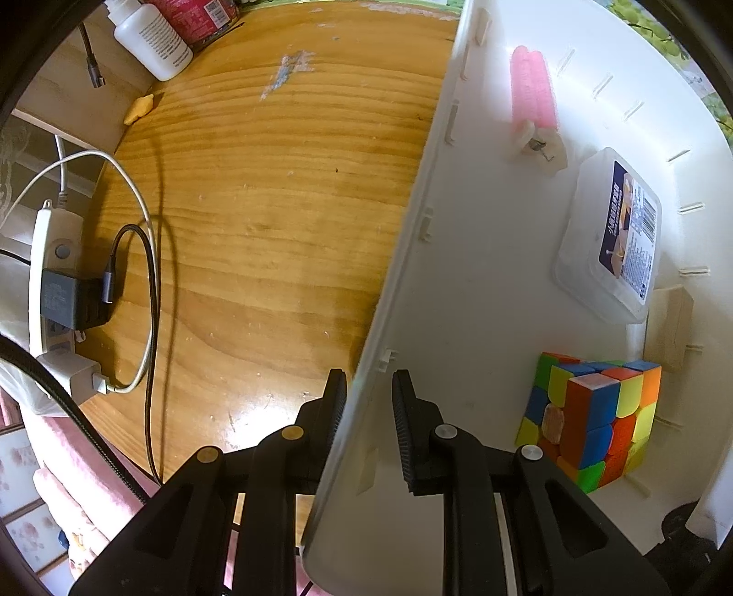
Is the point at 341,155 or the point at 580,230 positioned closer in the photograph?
the point at 580,230

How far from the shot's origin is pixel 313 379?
0.171 meters

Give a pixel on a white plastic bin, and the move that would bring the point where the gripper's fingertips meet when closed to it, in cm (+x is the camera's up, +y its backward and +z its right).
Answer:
(481,294), offset (4.1, -0.6, 5.9)

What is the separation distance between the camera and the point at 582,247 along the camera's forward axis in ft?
0.447

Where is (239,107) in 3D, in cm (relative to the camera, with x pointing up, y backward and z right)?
(16.5, -17.5, -10.6)

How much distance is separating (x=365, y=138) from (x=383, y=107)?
0.107 ft

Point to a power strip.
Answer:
(58, 230)

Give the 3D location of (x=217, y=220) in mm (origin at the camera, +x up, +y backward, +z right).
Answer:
(61, -176, -107)

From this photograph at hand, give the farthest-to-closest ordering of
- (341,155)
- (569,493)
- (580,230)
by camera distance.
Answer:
(341,155), (580,230), (569,493)

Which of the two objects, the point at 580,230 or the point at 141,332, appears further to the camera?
the point at 141,332

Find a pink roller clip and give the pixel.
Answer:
(534, 87)

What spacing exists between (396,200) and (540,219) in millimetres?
91

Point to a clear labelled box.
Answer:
[609, 234]

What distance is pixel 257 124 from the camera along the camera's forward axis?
17.4 cm

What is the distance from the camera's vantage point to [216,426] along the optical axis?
0.177 metres

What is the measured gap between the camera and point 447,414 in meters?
0.146

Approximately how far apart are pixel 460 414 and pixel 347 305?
93 mm

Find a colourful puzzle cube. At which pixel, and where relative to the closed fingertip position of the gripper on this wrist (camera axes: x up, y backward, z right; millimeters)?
(591, 417), offset (-9, 52, 89)

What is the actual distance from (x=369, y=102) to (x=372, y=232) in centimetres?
10.4

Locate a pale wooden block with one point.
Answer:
(671, 326)

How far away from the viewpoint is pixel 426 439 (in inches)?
2.97

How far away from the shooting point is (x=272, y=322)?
0.568 feet

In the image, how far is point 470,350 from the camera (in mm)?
139
